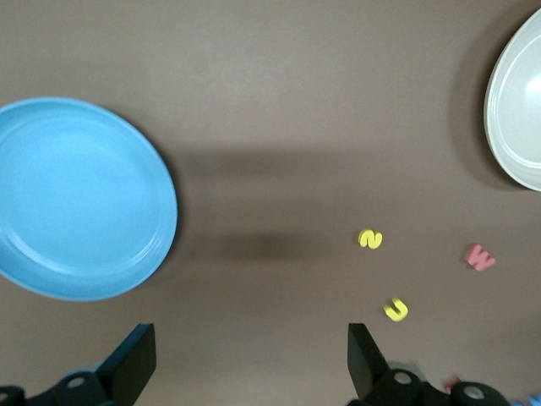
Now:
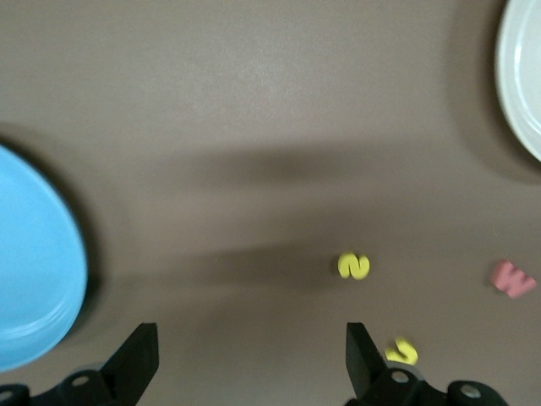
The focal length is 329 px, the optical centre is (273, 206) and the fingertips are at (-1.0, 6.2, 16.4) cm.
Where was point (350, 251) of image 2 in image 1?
[368, 227]
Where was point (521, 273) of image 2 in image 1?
[486, 253]
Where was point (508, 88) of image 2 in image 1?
[491, 121]
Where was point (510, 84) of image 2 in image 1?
[493, 119]
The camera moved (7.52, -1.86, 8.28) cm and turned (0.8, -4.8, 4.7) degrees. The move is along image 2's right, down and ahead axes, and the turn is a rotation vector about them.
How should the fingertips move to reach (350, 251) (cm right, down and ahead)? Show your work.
In image 1: (368, 227)
Lens distortion: small
Without the rotation = (368, 227) rotated by (-0.8, 4.8, -4.7) degrees = (400, 223)
Disparity in x = 400 - 350 = 50 px
Pixels from centre = 400 - 273 = 127 px
Depth = (focal length * move right - pixels from centre * move ahead) / disparity = (329 * 7.52 - 127 * 8.28) / 50 = (2474.08 - 1051.56) / 50 = 1422.52 / 50 = 28.5 cm
Right of the camera = (x - centre x) * depth / focal length = (350 - 273) * 28.5 / 329 = 6.7 cm
Down from the camera = (y - centre y) * depth / focal length = (251 - 206) * 28.5 / 329 = 3.9 cm
From the fingertips = (right, down, depth) - fingertips = (6.7, 3.9, 28.5) - (-1.0, 6.2, 16.4) = (7.7, -2.3, 12.1) cm
Between the fingers? no
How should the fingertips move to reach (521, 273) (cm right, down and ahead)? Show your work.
In image 1: (486, 253)
Lens distortion: small
Without the rotation = (486, 253) rotated by (-0.8, 4.8, -4.7) degrees = (532, 241)
Disparity in y = 241 - 273 = -32 px
Pixels from centre = 241 - 206 = 35 px
Depth = (focal length * move down - pixels from centre * move ahead) / disparity = (329 * (-1.86) - 35 * 8.28) / (-32) = (-611.94 - 289.8) / (-32) = -901.74 / (-32) = 28.2 cm
Right of the camera ~ 21.6 cm
Down from the camera ~ 5.8 cm
From the fingertips = (right, down, depth) - fingertips = (21.6, 5.8, 28.2) - (-1.0, 6.2, 16.4) = (22.6, -0.4, 11.8) cm
Between the fingers? no
